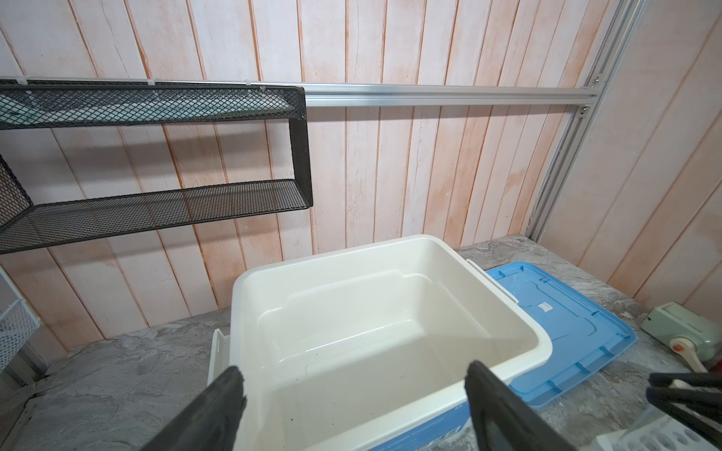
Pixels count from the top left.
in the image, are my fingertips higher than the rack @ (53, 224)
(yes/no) No
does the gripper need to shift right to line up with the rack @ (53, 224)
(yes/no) No
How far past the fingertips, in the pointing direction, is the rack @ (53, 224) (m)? 0.191 meters
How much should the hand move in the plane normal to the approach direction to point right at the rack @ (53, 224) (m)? 0.322 meters left; 0.027 meters down
